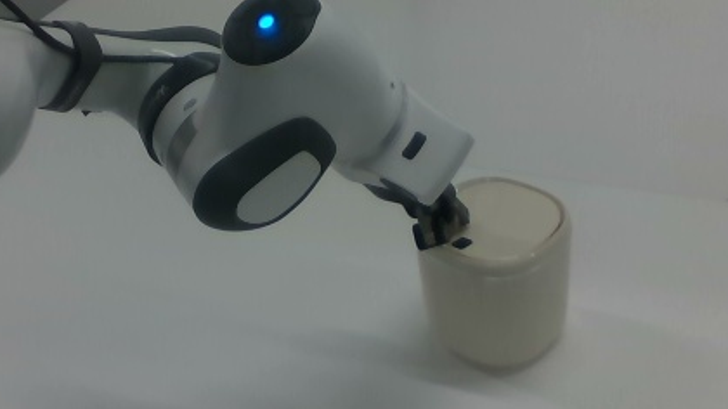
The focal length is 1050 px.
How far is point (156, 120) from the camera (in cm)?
77.7
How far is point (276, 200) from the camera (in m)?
0.753
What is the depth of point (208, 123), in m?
0.734
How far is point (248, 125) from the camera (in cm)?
72.3
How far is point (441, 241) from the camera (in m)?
0.888
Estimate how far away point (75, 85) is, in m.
0.756
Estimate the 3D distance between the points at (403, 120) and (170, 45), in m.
0.184
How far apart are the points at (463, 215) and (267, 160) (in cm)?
30.5
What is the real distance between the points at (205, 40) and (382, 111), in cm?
14.9
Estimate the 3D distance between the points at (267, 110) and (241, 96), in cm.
2.0
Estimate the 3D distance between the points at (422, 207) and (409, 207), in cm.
1.0
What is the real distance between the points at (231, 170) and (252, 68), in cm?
7.4
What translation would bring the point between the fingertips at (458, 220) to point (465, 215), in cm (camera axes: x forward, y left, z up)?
-1.4, -0.4, 0.5
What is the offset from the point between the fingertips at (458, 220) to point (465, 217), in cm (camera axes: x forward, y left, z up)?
-1.6, -0.3, 0.4
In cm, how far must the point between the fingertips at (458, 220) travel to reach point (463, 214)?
1.9
